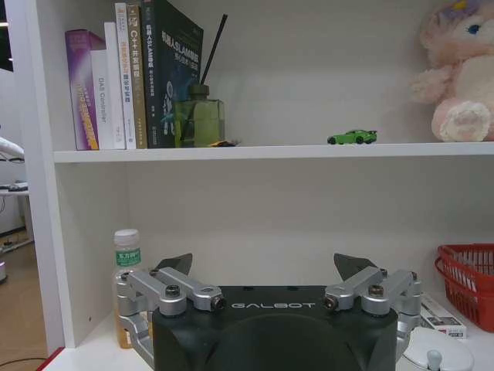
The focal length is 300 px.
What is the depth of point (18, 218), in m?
4.026
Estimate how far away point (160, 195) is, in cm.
72.5
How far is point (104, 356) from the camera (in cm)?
50.8
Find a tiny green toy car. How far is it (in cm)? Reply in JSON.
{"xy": [353, 138], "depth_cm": 49.9}
